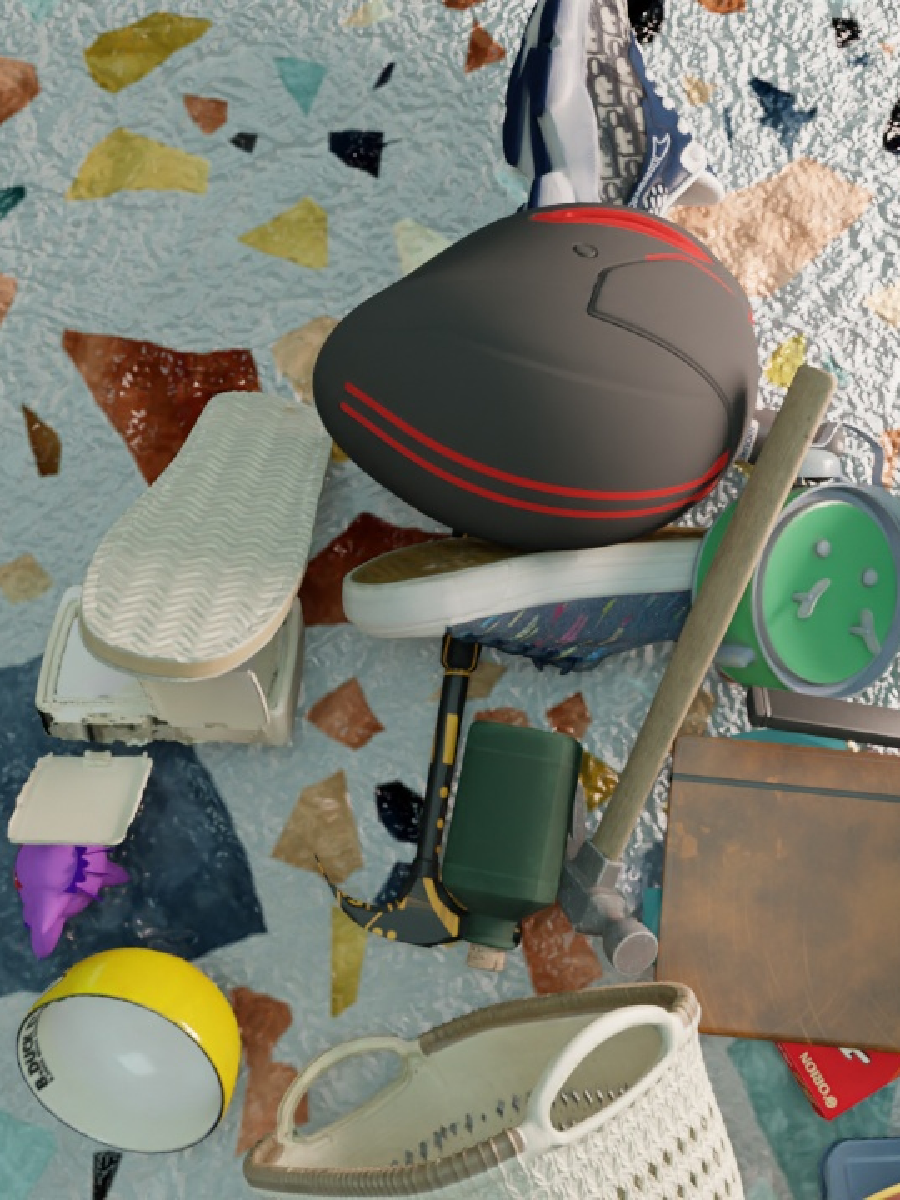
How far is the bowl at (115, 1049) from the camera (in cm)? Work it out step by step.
Edge pixels: (17, 1049), (241, 1049)
Physical size parallel to the image plane ~ 12.1 cm
Size in the image = 241 - 17 = 224 px
Focal length ~ 1530 px
Depth = focal length * physical size / size in the image = 1530 * 12.1 / 224 = 82.6 cm
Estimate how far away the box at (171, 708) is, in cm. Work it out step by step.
Edge pixels: (34, 705), (297, 705)
Physical size parallel to the image plane ~ 14.4 cm
Size in the image = 297 - 34 = 263 px
Depth = focal length * physical size / size in the image = 1530 * 14.4 / 263 = 83.8 cm
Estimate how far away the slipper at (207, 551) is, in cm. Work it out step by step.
Edge pixels: (277, 395), (137, 673)
Physical size parallel to the image plane ~ 17.2 cm
Size in the image = sqrt((277 - 137)**2 + (673 - 395)**2) = 311 px
Depth = focal length * physical size / size in the image = 1530 * 17.2 / 311 = 84.6 cm
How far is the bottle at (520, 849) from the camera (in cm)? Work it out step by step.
Edge pixels: (530, 727), (487, 947)
Physical size parallel to the image plane ~ 12.3 cm
Size in the image = sqrt((530 - 487)**2 + (947 - 727)**2) = 224 px
Depth = focal length * physical size / size in the image = 1530 * 12.3 / 224 = 84.0 cm
